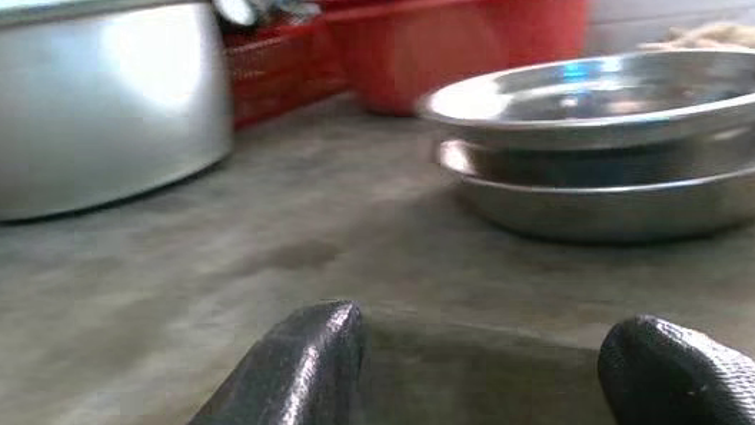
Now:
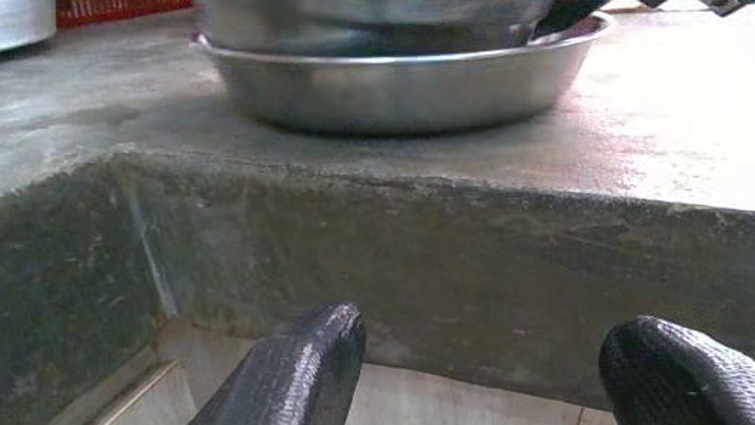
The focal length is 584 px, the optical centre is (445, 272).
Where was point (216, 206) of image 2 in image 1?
[430, 362]
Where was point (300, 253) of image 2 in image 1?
[519, 412]
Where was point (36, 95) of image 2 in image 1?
[234, 226]
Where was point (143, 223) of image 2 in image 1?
hidden
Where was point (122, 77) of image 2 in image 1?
[302, 199]
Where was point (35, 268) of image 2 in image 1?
out of view
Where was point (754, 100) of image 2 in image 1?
out of view
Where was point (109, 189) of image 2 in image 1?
hidden
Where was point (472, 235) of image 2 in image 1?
hidden
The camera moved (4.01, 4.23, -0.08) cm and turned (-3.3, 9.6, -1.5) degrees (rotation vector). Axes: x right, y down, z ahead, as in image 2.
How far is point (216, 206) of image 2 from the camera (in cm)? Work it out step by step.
Match in image 1: (430, 362)
Lens distortion: small
With the camera's turn undone = (430, 362) rotated by (3.3, -9.6, 1.5) degrees = (329, 327)
Shift in y = 327 - 206 = 121 px
Pixels from centre = 327 - 272 = 55 px
Depth = (focal length * move down - pixels from centre * move ahead) / shift = (584 * 4.23 - 55 * (-0.08)) / 121 = (2470.32 - (-4.4)) / 121 = 2474.72 / 121 = 20.5 cm
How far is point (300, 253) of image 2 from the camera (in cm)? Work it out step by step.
Match in image 1: (519, 412)
Lens distortion: small
With the camera's turn undone = (519, 412) rotated by (3.3, -9.6, 1.5) degrees = (417, 377)
Shift in y = 377 - 253 = 124 px
Pixels from centre = 377 - 272 = 105 px
Depth = (focal length * move down - pixels from centre * move ahead) / shift = (584 * 4.23 - 105 * (-0.08)) / 124 = (2470.32 - (-8.4)) / 124 = 2478.72 / 124 = 20.0 cm
